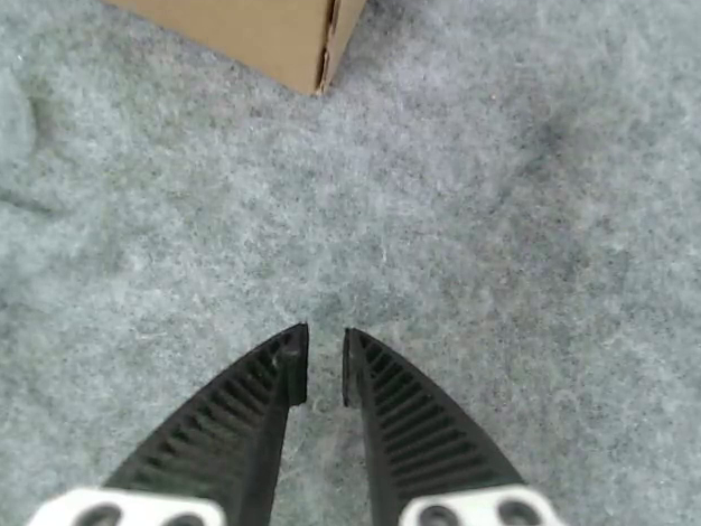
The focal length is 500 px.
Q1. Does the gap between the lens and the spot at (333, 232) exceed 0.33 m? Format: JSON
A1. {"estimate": false}

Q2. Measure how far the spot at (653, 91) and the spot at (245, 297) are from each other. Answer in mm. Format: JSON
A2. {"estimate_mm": 160}

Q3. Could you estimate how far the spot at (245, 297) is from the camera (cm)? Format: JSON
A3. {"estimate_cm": 15.9}

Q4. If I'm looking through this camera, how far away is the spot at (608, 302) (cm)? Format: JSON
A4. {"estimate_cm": 16.8}

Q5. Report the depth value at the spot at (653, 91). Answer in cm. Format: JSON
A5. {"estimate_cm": 17.9}

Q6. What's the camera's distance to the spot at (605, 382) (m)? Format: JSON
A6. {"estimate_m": 0.164}

